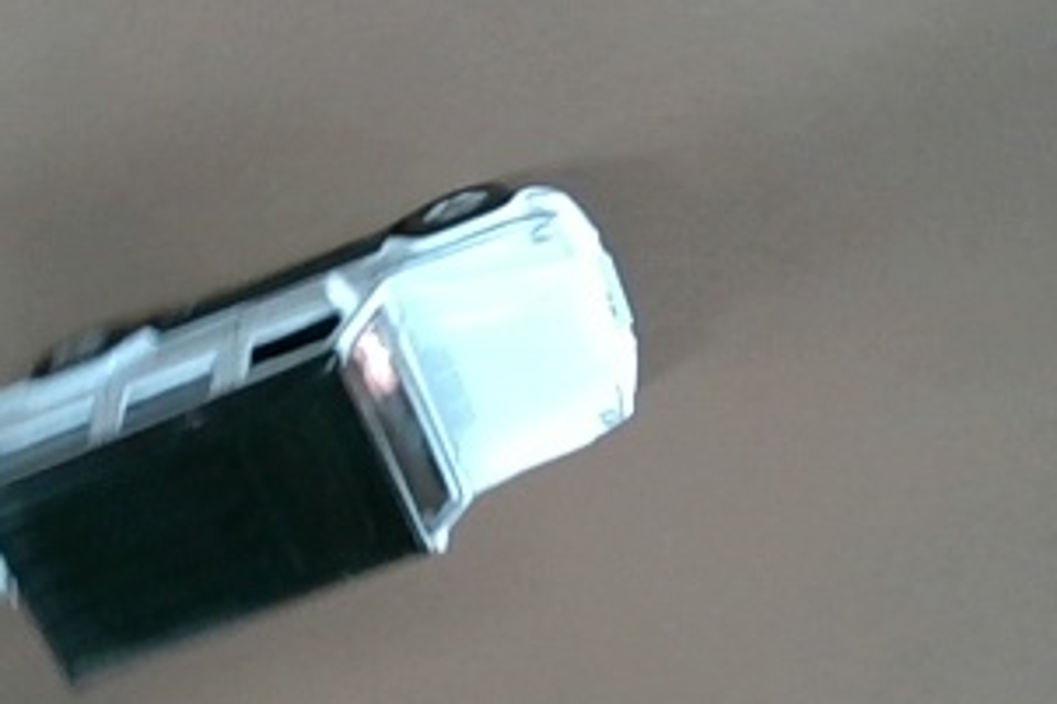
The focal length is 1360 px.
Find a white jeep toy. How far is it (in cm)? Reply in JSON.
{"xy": [302, 429], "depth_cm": 23.7}
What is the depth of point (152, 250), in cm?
27.5
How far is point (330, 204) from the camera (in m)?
0.27
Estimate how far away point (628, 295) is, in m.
0.28
